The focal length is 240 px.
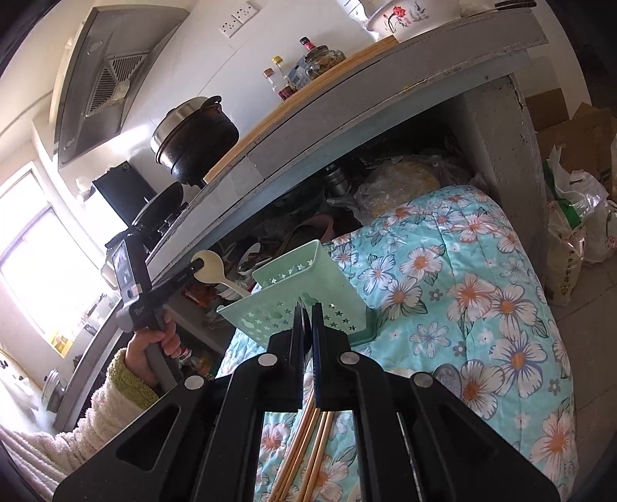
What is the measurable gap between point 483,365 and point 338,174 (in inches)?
30.25

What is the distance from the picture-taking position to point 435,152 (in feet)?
1.773

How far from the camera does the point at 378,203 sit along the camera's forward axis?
537mm

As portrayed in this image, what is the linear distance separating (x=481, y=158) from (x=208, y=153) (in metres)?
0.715

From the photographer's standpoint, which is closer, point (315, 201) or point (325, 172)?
point (325, 172)

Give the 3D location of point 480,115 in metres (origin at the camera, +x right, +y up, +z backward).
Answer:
(0.300, 0.239, -0.270)

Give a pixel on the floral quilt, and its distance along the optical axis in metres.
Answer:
(462, 290), 0.235 metres

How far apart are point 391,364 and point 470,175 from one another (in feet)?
1.699

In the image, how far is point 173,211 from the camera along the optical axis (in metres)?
0.923

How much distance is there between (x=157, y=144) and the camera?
1.903 feet

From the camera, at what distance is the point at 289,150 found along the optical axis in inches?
14.17

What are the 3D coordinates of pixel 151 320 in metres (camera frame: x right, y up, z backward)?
(-0.206, -0.087, -0.261)

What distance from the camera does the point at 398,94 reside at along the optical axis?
0.259m

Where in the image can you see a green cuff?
(129,380)

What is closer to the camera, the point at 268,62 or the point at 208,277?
the point at 208,277

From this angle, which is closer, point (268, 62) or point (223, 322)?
point (268, 62)

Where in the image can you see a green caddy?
(301, 301)

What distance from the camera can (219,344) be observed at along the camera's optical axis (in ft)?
3.848

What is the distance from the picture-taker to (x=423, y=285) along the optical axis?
285 mm

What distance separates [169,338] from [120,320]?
0.250 feet
